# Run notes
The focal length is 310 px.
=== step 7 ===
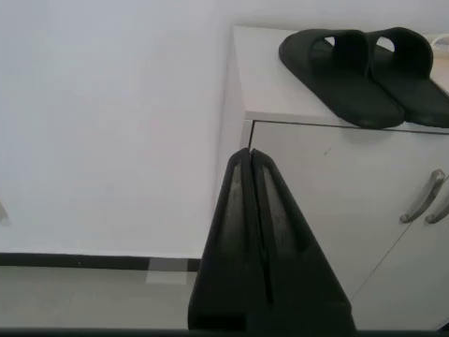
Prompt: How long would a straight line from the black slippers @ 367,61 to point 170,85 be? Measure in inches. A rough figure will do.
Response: 14

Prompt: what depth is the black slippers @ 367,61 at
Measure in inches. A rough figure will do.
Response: 14

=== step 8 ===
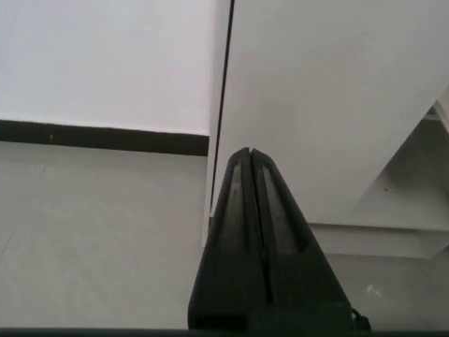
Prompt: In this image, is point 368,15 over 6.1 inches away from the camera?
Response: Yep.

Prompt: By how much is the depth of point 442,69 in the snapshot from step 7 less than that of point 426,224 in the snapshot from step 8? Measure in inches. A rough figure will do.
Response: 6

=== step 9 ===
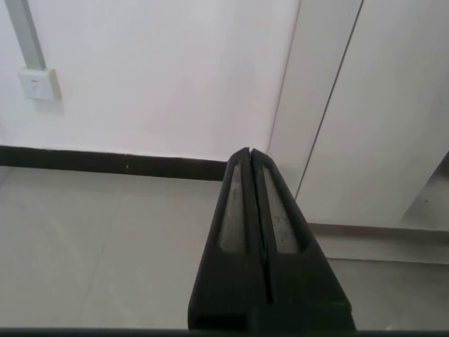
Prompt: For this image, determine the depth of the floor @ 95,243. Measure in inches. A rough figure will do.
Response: 28

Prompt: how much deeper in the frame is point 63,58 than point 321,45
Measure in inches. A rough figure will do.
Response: 10

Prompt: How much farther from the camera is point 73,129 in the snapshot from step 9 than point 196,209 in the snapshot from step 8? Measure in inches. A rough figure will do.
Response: 4

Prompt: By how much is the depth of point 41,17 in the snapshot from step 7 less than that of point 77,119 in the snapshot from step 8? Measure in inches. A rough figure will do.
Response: 8

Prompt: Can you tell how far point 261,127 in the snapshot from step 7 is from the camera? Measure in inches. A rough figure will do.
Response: 12

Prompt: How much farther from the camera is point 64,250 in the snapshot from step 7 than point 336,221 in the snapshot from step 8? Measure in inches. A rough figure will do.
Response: 13

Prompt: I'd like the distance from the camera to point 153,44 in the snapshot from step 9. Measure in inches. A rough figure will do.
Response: 27

